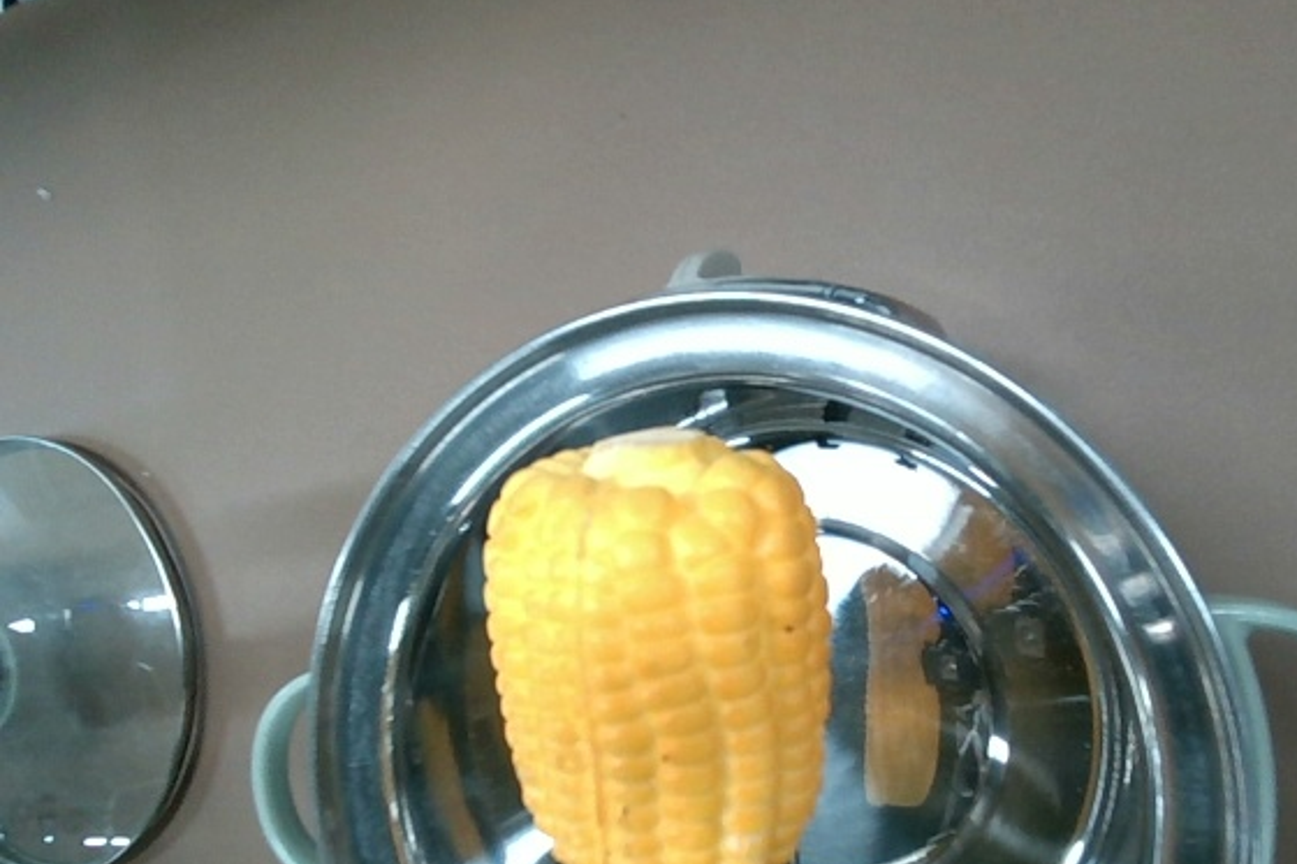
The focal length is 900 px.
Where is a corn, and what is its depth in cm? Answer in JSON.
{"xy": [651, 557], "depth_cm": 11.2}
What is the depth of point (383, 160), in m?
0.40
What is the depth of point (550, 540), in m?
0.11
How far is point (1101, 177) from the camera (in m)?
0.30
